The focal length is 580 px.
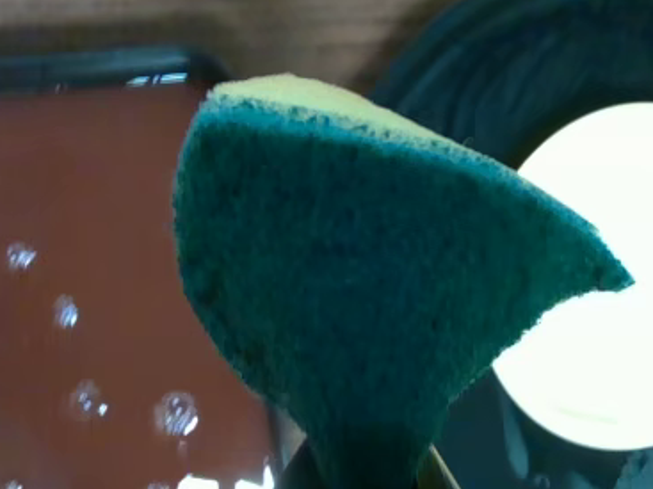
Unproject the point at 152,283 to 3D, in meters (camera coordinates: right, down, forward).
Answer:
(-0.085, 0.019, 0.291)

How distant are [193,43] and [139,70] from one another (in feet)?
0.105

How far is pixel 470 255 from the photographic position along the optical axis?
65 millimetres

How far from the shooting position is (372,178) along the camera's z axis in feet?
0.206

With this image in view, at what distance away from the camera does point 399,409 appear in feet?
0.230

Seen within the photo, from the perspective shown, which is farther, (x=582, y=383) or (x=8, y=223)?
(x=582, y=383)

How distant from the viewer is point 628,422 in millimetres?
319

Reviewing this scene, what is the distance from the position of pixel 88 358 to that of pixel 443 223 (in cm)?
26.8

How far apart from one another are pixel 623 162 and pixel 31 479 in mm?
351

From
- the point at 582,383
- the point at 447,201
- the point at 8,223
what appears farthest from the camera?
the point at 582,383

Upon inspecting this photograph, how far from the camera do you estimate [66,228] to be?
0.286m

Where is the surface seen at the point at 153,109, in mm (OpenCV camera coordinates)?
(-82, -65, 285)

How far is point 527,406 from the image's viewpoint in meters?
0.310

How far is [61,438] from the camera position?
11.51 inches

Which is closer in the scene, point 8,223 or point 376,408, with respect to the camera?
point 376,408

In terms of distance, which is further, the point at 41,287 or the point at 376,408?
the point at 41,287

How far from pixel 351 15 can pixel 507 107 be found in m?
0.095

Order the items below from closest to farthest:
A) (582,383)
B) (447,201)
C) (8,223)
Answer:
1. (447,201)
2. (8,223)
3. (582,383)

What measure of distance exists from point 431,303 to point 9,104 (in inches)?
10.79

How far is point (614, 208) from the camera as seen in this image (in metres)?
0.311

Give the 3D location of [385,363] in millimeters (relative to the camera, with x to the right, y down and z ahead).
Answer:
(7, 14, 69)

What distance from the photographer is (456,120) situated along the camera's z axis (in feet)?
0.990

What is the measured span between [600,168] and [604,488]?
0.191 m
